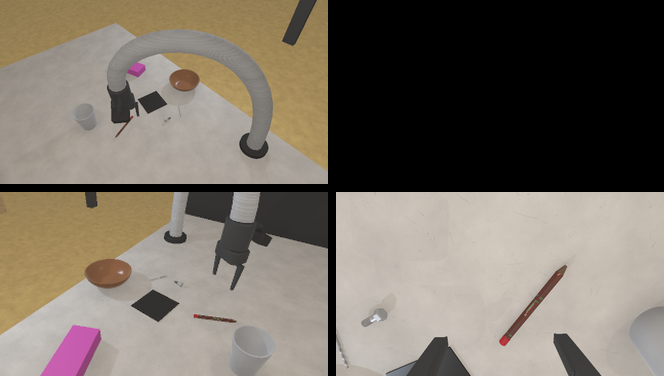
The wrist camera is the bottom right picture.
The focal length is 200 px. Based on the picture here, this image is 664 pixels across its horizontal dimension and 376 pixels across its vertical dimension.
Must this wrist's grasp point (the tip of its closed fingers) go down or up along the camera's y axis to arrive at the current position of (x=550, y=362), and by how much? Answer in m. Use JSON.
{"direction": "down", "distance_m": 0.061}

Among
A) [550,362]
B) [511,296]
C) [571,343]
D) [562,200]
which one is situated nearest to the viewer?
[571,343]

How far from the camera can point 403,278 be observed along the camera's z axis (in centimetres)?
19.9

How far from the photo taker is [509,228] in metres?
0.180

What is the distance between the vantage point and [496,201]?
172 mm

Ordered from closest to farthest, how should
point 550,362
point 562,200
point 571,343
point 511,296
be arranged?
point 571,343
point 562,200
point 511,296
point 550,362

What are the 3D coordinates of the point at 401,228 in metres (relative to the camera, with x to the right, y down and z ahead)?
(-0.091, -0.052, 0.181)

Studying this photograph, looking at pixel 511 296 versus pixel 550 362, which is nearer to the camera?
pixel 511 296

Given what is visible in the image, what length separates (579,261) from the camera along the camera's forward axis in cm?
19.0

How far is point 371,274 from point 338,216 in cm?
5.8

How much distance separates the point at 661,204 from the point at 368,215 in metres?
0.259

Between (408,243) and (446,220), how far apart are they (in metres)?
0.044

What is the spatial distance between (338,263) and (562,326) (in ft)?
0.782

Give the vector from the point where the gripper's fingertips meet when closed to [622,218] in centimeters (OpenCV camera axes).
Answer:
(10.8, -9.0, 6.3)

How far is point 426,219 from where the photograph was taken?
0.585 ft

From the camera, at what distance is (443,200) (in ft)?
0.565

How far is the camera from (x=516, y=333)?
0.719ft

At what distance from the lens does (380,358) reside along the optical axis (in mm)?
235

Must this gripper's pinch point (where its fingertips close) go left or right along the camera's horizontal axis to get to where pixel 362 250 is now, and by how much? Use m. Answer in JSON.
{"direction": "left", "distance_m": 0.132}

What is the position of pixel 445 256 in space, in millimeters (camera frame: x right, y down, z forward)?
(-52, -26, 190)

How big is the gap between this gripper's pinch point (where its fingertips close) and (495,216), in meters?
0.113

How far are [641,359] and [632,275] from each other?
0.108 metres

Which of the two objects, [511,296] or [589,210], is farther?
[511,296]

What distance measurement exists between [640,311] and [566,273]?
9.2 cm

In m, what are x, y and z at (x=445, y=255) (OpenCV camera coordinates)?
(-0.053, -0.028, 0.189)

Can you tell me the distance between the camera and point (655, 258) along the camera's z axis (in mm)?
187
